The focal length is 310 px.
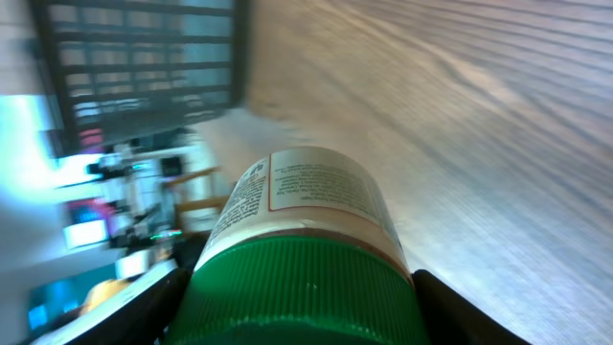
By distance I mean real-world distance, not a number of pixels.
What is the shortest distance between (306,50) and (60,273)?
13.155 ft

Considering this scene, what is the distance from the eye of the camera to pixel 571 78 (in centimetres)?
18.3

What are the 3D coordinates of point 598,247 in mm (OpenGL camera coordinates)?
(179, -47, -187)

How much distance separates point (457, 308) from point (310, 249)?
0.114 feet

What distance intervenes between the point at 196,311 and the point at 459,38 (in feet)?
0.826

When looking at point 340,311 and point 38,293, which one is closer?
point 340,311

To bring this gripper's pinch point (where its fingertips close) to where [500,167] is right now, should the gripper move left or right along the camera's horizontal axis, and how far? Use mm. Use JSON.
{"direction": "right", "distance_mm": 143}

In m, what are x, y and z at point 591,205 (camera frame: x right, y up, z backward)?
(0.174, -0.021, -0.186)

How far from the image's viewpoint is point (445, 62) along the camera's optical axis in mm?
243

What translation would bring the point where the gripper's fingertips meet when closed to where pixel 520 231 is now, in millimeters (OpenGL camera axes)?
(156, -8, -126)

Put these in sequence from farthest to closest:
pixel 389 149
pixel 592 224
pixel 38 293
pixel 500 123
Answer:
pixel 38 293, pixel 389 149, pixel 500 123, pixel 592 224

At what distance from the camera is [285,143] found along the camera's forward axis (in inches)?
18.16

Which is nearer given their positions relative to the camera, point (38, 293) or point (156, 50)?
point (156, 50)

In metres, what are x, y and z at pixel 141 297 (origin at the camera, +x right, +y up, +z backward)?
(-0.038, -0.030, -0.072)

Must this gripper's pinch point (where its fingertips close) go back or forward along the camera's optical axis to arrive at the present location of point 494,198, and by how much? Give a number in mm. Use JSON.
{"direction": "forward", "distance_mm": 137}

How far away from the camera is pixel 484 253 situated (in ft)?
0.806

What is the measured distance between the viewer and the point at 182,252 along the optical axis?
1.462 ft

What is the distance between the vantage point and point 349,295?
65 millimetres

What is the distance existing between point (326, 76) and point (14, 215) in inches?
154.99

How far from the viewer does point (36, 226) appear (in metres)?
3.088

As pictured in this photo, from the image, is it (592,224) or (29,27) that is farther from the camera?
(29,27)

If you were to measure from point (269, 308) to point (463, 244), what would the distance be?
245mm

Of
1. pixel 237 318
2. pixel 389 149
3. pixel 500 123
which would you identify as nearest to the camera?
pixel 237 318

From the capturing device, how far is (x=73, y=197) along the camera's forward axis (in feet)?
10.289

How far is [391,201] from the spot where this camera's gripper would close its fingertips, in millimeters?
238

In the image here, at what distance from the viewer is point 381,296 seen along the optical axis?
0.068 meters

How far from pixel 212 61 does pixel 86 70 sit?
0.529ft
